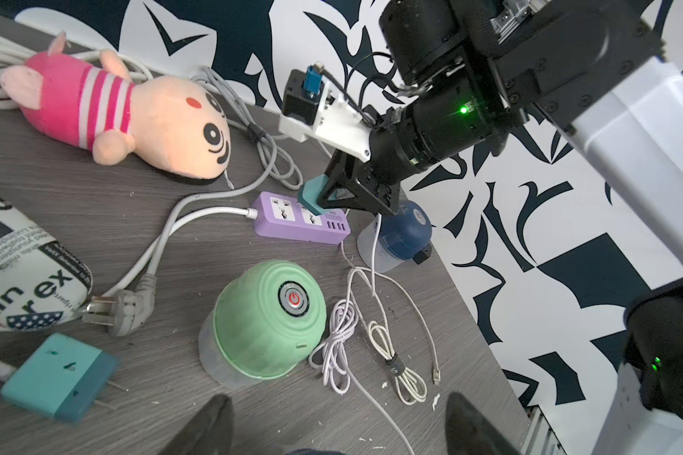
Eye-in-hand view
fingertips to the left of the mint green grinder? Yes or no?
no

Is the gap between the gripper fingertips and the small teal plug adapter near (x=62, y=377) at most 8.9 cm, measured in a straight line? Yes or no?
no

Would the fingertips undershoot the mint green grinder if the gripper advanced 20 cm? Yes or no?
no

